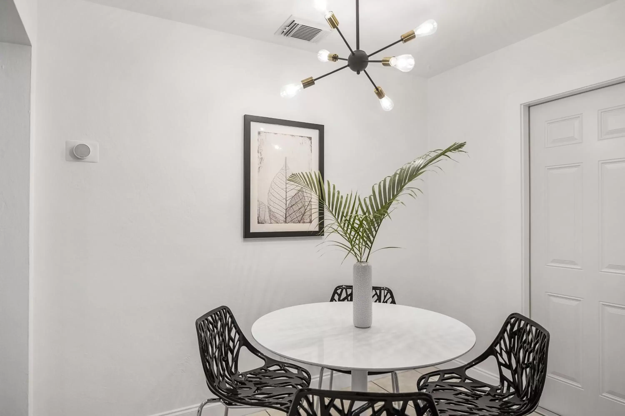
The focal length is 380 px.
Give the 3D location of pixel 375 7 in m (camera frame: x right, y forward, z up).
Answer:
(0.37, 2.23, 1.17)

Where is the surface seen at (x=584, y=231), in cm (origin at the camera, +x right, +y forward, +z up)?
(170, 241, -15)

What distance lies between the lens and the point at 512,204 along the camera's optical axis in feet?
9.06

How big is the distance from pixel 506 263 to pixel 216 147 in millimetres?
2203

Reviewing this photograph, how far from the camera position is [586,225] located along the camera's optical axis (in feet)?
7.87

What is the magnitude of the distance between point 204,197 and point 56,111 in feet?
3.01

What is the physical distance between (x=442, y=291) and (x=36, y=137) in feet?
10.1

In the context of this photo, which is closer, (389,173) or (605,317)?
(605,317)

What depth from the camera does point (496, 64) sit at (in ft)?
9.41

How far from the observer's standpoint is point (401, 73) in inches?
129

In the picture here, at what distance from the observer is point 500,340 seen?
1989 millimetres

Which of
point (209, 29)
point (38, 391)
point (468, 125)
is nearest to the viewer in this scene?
point (38, 391)

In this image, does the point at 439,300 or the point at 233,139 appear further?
the point at 439,300

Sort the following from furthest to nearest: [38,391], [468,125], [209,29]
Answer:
[468,125] > [209,29] > [38,391]

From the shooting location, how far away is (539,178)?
2662 mm

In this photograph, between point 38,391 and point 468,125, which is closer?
point 38,391

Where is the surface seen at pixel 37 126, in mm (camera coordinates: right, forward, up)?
(-1463, 2043, 434)

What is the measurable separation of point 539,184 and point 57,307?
3088 millimetres

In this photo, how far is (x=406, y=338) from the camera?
1744 mm

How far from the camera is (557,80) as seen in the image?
248 cm

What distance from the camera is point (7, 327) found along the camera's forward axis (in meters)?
1.83

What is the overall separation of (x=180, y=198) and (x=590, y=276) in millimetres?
2582

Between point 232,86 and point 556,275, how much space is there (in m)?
2.50
